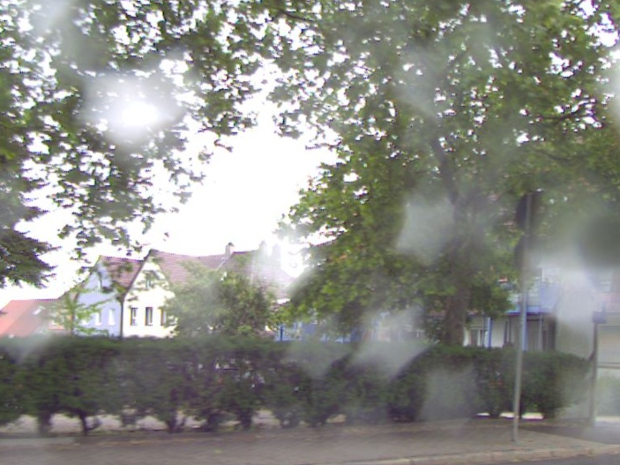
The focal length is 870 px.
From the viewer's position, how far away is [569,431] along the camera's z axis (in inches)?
532

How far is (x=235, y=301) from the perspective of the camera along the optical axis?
27.9 meters

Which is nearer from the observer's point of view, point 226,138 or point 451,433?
point 451,433

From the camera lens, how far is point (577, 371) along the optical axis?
16.3 meters

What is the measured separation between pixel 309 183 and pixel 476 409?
6654mm

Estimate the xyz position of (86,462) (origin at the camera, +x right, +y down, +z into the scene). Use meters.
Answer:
(-2.43, 2.40, 9.09)

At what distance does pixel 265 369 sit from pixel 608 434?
5.29 meters

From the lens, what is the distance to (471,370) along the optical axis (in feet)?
49.9

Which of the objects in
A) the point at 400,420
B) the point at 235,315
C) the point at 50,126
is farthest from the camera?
the point at 235,315

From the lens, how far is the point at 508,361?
16.3 metres

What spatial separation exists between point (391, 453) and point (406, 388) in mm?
3274

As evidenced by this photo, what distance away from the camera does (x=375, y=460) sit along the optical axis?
418 inches

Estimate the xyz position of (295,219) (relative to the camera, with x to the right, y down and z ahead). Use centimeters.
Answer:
(-36, -28, 2000)

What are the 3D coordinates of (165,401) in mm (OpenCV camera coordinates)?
(-2017, 2247, 11810)

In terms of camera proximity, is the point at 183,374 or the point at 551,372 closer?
the point at 183,374

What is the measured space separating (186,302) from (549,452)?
17158 mm

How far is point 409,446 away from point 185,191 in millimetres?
6109

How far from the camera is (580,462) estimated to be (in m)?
10.8

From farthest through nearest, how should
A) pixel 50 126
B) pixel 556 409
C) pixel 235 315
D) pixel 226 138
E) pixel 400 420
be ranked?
pixel 235 315, pixel 556 409, pixel 226 138, pixel 400 420, pixel 50 126

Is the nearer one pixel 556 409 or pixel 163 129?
pixel 163 129

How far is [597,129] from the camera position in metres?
12.7

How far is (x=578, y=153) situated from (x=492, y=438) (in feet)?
14.8

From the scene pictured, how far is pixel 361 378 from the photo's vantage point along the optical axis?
1434 cm
